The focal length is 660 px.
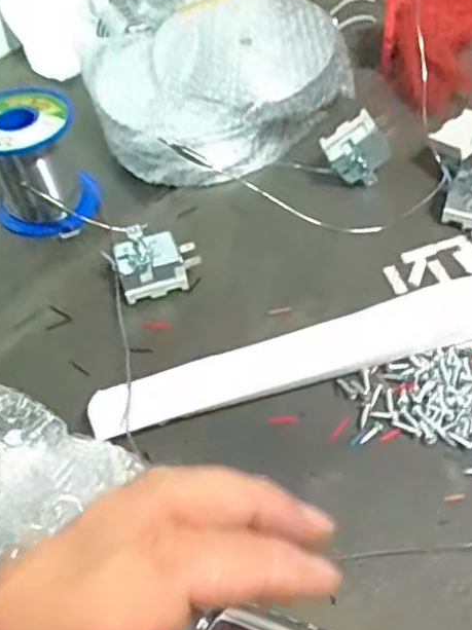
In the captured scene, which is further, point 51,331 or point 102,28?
point 102,28

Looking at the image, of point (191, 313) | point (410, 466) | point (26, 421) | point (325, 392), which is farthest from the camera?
point (191, 313)

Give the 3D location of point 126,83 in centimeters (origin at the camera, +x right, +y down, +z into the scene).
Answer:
(-7.2, -15.5, 45.4)

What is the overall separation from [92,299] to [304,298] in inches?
4.83

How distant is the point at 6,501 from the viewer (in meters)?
0.26

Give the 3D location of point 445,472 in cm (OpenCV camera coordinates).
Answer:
(9.5, 7.1, 29.1)

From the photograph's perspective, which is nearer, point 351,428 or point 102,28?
point 351,428

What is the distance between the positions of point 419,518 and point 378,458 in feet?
0.11

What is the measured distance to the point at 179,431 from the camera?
1.005 ft

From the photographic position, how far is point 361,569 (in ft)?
0.87

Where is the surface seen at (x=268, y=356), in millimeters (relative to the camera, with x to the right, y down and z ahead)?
(16, 20, 324)

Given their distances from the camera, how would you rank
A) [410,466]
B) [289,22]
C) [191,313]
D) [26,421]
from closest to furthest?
[26,421], [410,466], [191,313], [289,22]

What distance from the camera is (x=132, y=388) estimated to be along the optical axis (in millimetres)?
308

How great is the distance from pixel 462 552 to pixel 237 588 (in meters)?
0.16

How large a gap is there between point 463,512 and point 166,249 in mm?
207

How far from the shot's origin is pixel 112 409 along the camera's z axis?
0.30 m

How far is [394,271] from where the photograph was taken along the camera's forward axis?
375 mm

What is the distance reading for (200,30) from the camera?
1.529 feet

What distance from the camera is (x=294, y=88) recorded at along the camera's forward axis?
1.394 feet

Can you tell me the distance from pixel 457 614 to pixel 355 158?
27.2 cm

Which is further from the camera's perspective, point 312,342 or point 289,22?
point 289,22

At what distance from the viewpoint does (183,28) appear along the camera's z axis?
1.554 feet

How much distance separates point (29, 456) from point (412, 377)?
7.14 inches
